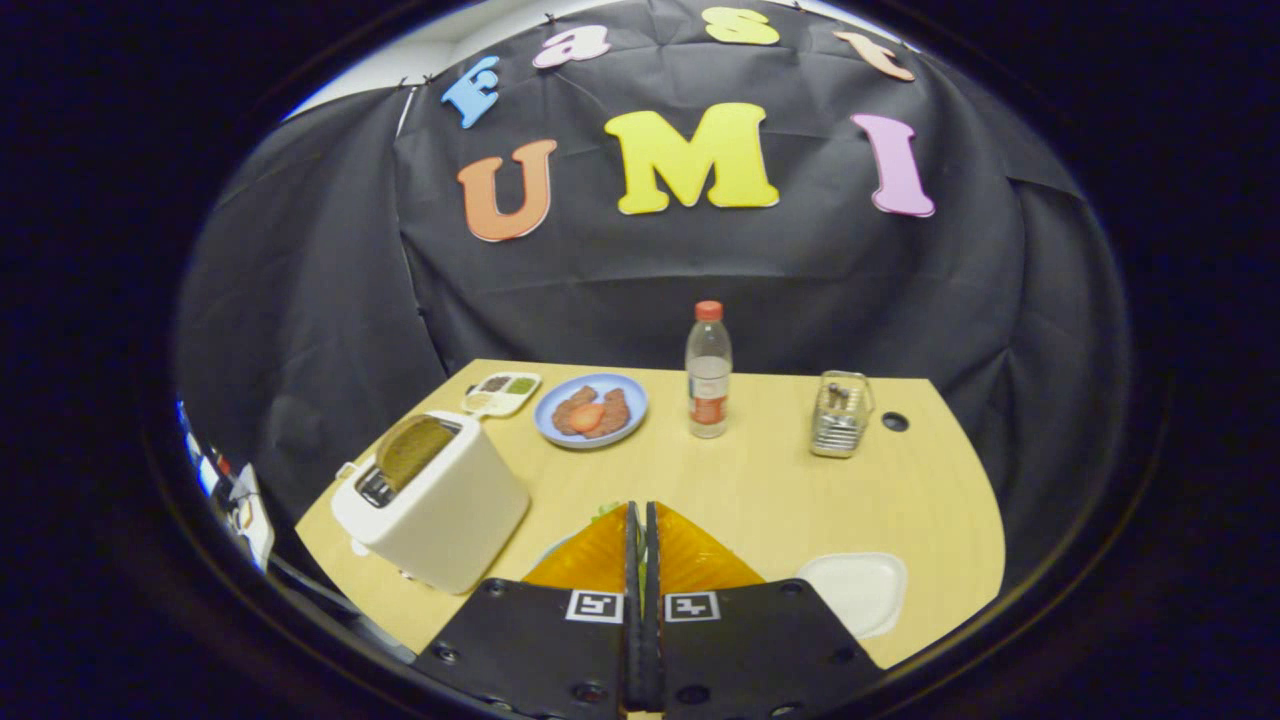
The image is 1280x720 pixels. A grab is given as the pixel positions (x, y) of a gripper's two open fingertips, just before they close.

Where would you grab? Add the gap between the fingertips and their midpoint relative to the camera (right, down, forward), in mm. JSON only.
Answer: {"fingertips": [[816, 392], [868, 400]], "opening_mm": 90, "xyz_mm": [297, 53, 429]}

